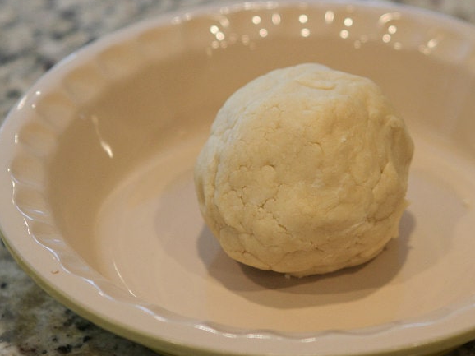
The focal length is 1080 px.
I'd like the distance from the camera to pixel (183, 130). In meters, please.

0.534 meters

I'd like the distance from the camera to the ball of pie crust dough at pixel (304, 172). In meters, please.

0.420 meters

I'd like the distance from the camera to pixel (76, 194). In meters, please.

0.474 meters

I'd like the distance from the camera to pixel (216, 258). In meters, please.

0.461 meters

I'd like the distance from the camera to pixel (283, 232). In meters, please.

0.421 meters

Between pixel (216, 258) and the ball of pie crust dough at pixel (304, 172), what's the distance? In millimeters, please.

66 millimeters

